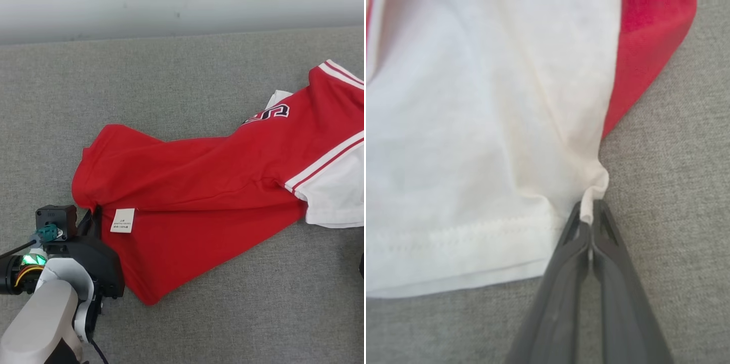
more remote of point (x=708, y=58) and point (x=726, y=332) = point (x=708, y=58)
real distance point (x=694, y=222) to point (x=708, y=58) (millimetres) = 82
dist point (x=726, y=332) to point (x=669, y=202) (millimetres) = 51
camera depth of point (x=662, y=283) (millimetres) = 82
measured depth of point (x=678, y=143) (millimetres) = 98
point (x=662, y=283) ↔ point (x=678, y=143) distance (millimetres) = 58
